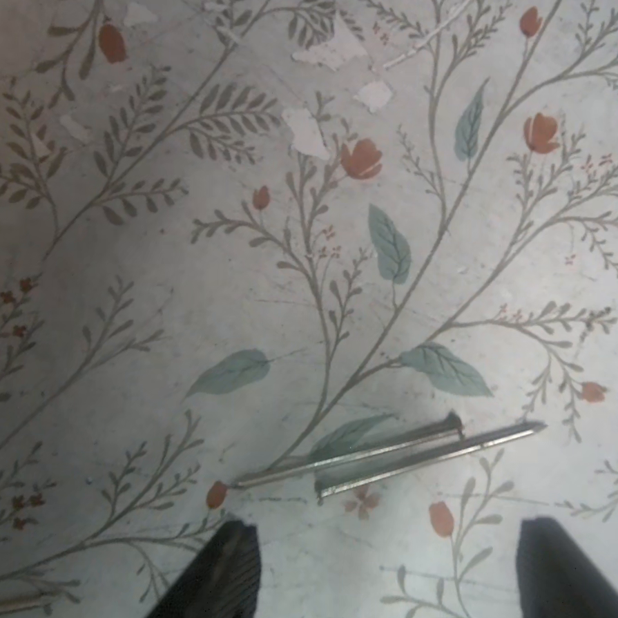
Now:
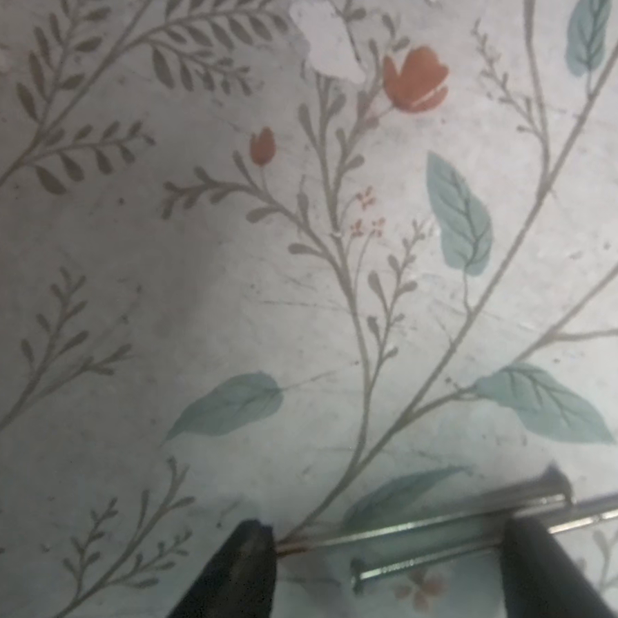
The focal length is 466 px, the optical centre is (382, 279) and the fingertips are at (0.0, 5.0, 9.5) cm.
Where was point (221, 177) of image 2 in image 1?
[233, 216]
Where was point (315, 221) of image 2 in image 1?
[295, 247]
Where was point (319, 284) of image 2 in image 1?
[297, 288]
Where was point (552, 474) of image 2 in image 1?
[451, 418]
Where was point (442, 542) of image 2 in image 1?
[378, 467]
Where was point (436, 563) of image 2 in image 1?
[373, 483]
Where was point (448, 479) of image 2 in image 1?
[382, 423]
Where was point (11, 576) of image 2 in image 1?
[60, 504]
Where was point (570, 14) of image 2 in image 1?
[456, 123]
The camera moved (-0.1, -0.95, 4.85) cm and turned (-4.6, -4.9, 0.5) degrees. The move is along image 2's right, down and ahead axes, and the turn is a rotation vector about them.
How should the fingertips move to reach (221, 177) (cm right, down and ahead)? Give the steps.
In image 1: (233, 216)
Lens distortion: small
Corrected for the turn = (233, 216) rotated by (4.6, 4.9, -0.5) degrees = (273, 180)
Disparity in x = 273 - 221 = 52 px
Pixels from centre = 273 - 382 = -109 px
Depth = (focal length * move right - pixels from centre * move ahead) / disparity = (466 * (-0.1) - (-109) * 4.85) / 52 = (-46.6 - (-528.65)) / 52 = 482.05 / 52 = 9.3 cm
Right of the camera = (x - centre x) * depth / focal length = (221 - 382) * 9.3 / 466 = -3.2 cm
Down from the camera = (y - centre y) * depth / focal length = (177 - 279) * 9.3 / 466 = -2.0 cm
Offset = (right, down, depth) - fingertips = (-3.2, -2.0, 9.3) - (0.0, 5.0, 9.5) = (-3.2, -7.0, -0.2) cm
Would closing now pinch that exact spot? no
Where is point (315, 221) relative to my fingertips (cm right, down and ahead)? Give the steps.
In image 1: (295, 247)
Lens distortion: small
Corrected for the turn = (295, 247) rotated by (4.6, 4.9, -0.5) degrees = (335, 210)
Disparity in x = 335 - 315 = 20 px
Pixels from centre = 335 - 382 = -47 px
Depth = (focal length * move right - pixels from centre * move ahead) / disparity = (466 * (-0.1) - (-47) * 4.85) / 20 = (-46.6 - (-227.95)) / 20 = 181.35 / 20 = 9.1 cm
Right of the camera = (x - centre x) * depth / focal length = (315 - 382) * 9.1 / 466 = -1.3 cm
Down from the camera = (y - centre y) * depth / focal length = (221 - 279) * 9.1 / 466 = -1.1 cm
Offset = (right, down, depth) - fingertips = (-1.3, -1.1, 9.1) - (0.0, 5.0, 9.5) = (-1.3, -6.1, -0.4) cm
Would closing now pinch that exact spot? no
